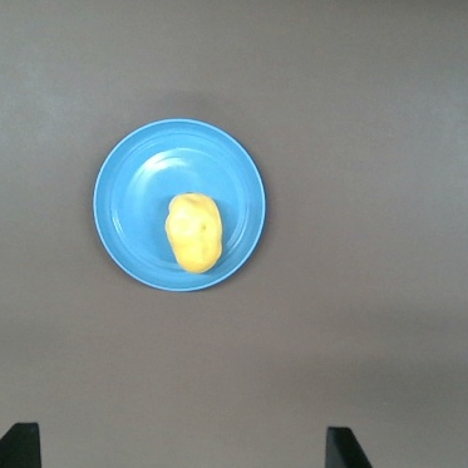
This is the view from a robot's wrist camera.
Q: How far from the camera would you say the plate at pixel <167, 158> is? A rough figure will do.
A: 57 centimetres.
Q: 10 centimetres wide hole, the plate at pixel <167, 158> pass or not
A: No.
